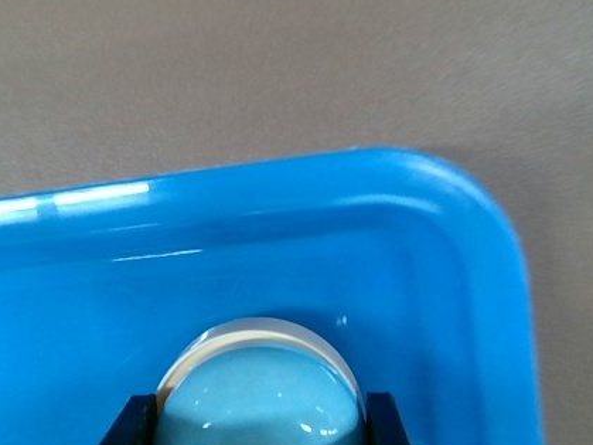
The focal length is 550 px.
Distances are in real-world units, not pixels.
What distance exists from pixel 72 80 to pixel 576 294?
6.84 inches

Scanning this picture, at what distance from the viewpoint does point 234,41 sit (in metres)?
0.172

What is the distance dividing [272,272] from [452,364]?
6.0 cm

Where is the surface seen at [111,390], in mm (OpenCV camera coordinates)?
(-63, 57, 187)

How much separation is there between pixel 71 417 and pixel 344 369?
0.331 ft

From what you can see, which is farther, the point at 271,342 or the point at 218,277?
the point at 218,277

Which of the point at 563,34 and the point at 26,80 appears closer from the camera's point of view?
the point at 563,34

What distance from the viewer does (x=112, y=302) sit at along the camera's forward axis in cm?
18.3

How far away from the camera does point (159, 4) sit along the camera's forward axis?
17.4 cm

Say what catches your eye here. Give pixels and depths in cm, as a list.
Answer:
- bell [263,430]: 13.2 cm

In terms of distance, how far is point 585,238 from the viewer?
0.163m

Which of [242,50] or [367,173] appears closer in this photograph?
[367,173]

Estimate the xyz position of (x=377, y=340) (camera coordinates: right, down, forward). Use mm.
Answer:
(25, 37, 170)

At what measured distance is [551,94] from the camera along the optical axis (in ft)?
0.525

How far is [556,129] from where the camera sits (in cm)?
16.1

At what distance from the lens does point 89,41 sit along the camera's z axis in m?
0.178

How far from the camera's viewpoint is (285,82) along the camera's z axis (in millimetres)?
171

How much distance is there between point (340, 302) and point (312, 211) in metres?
0.040
